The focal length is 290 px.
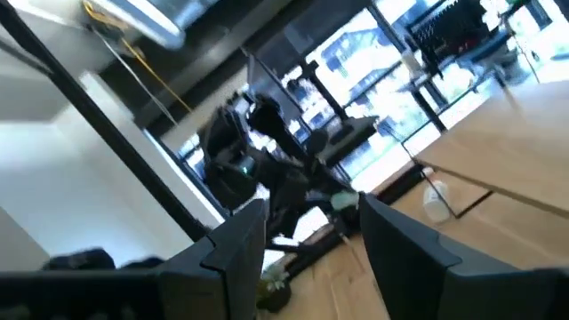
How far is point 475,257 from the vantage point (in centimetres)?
6.2

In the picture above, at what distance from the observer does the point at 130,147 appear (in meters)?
0.748

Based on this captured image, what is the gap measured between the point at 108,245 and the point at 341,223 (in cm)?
225.1

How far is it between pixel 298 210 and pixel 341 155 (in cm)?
70.7

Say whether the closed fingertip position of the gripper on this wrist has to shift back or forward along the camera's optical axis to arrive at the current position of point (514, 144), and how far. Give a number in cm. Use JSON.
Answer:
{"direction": "forward", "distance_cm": 23.9}

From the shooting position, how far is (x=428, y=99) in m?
2.737

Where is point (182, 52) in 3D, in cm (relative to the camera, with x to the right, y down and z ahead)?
(-120.9, -121.6, 320.7)

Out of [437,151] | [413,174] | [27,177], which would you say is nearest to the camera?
[437,151]

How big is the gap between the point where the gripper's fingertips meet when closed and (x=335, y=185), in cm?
36.8

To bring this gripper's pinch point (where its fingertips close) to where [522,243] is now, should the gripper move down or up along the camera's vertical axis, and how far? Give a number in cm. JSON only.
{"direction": "down", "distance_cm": 9.9}

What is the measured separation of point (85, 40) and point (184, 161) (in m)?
1.514

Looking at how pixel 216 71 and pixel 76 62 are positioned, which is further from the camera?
pixel 216 71

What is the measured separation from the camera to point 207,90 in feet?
10.932

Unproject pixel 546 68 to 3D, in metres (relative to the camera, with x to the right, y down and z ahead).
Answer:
(2.464, -0.885, 2.754)

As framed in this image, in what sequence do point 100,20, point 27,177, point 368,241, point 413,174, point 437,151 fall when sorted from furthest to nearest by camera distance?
1. point 100,20
2. point 27,177
3. point 413,174
4. point 437,151
5. point 368,241

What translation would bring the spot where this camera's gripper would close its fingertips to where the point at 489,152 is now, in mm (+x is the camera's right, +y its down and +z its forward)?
(247, -29, 262)

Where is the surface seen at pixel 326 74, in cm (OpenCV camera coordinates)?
(44.3, -106.2, 354.2)

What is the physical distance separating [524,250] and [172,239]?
2999mm

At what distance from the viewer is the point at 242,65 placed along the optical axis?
3.308 m

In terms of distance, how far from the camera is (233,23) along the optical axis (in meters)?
3.190

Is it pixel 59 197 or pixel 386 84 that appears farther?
pixel 386 84

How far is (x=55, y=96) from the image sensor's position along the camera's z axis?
2.595 m

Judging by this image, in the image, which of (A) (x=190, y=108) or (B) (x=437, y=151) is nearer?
(B) (x=437, y=151)

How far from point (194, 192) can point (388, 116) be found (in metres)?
2.431

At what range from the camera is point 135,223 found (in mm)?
2678

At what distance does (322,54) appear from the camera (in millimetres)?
3488

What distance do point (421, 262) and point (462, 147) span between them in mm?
436
